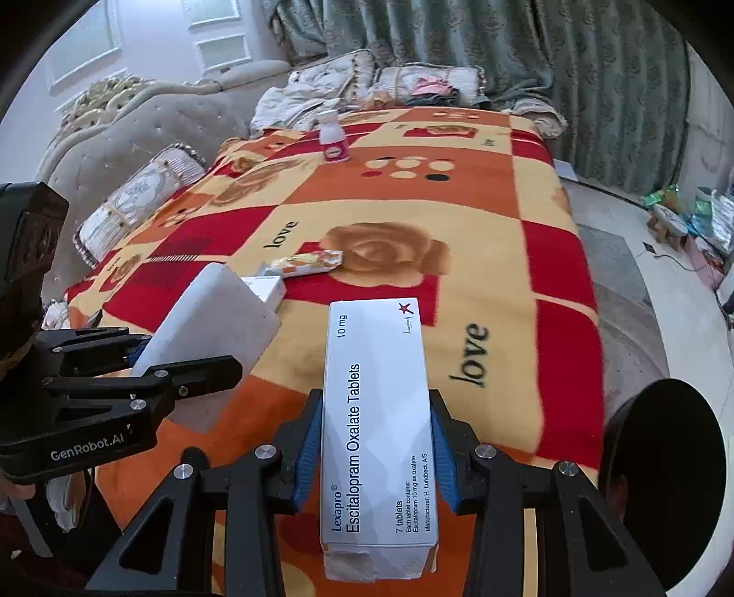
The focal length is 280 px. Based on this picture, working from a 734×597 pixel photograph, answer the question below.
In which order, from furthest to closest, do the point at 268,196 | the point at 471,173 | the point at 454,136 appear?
the point at 454,136, the point at 268,196, the point at 471,173

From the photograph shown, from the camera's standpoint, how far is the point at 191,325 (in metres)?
0.115

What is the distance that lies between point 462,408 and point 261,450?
0.126 metres

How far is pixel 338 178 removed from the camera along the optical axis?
40.9 cm

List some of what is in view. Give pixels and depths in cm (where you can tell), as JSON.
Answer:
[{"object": "grey rug", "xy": [619, 299]}, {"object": "white tablet box", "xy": [374, 422], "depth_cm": 9.8}, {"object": "black bin", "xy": [664, 487]}]

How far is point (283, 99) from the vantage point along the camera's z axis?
1.317 meters

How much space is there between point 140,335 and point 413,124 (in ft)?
2.500

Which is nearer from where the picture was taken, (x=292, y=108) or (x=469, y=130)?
(x=469, y=130)

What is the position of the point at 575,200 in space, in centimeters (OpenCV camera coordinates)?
(115.2, -70.6, 115.9)

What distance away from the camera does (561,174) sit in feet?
3.211

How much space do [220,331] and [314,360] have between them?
0.287 ft

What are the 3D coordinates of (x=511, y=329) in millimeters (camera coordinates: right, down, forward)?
(106, 2, 193)

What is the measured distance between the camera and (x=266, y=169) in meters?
0.527

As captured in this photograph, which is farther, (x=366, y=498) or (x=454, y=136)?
(x=454, y=136)

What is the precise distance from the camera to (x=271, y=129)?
1.127 metres

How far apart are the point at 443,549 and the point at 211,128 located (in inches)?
67.85

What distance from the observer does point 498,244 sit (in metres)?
0.253

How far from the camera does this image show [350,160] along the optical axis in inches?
17.98
